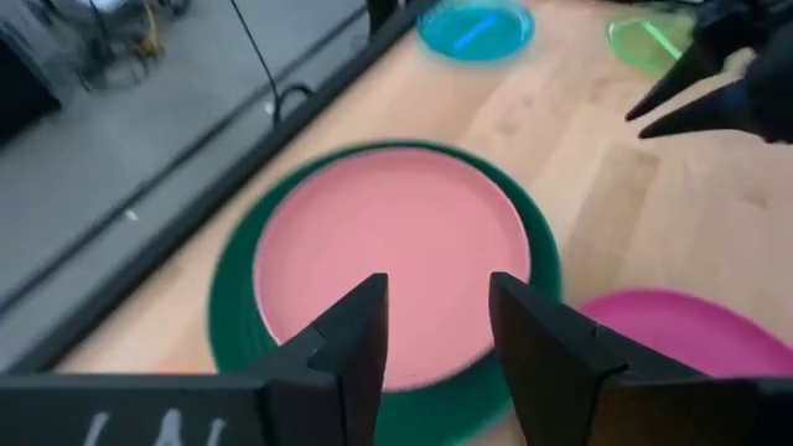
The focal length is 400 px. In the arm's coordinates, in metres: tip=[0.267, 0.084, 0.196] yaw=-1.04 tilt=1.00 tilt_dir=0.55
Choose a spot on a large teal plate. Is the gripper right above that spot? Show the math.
Large teal plate: pixel (436, 415)
Spot straight below the gripper: (423, 427)
Error right in the image ≈ 0.009 m
Error up in the image ≈ 0.007 m
Image right, in the arm's axes = (cos(yaw), sin(yaw)) = (cos(-1.04), sin(-1.04)) = (0.506, -0.862)
Image up, in the arm's axes = (-sin(yaw), cos(yaw)) = (0.862, 0.506)
Move = error right * image right + error up * image up = 0.009 * (0.506, -0.862) + 0.007 * (0.862, 0.506) = (0.011, -0.004) m
Goal = tip + move = (0.267, 0.084) + (0.011, -0.004) = (0.278, 0.080) m
Distance to move = sqrt(0.011^2 + (-0.004)^2) = 0.012 m
Lined up (within 0.02 m)? 0.012 < 0.02, so yes
